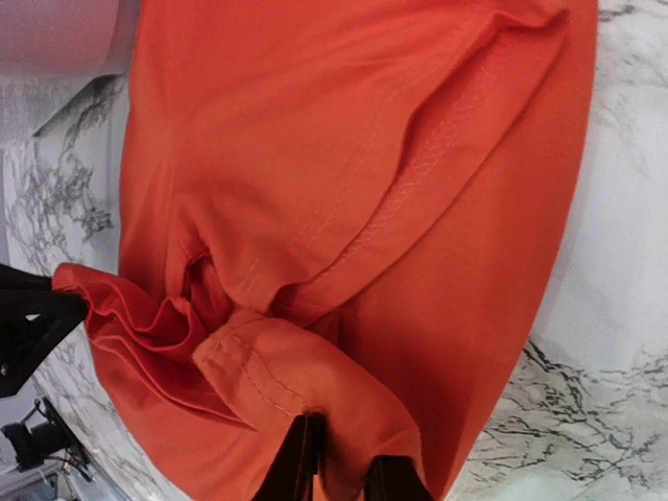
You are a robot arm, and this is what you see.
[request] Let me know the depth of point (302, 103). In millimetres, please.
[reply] Roughly 123 millimetres.
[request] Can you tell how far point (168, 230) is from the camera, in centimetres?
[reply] 17.4 centimetres or so.
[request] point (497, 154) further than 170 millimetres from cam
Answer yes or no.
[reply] no
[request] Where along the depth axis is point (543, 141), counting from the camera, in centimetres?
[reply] 9.1 centimetres, roughly.
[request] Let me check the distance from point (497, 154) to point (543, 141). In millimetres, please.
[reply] About 15 millimetres apart.
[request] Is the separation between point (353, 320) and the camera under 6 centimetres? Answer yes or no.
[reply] no
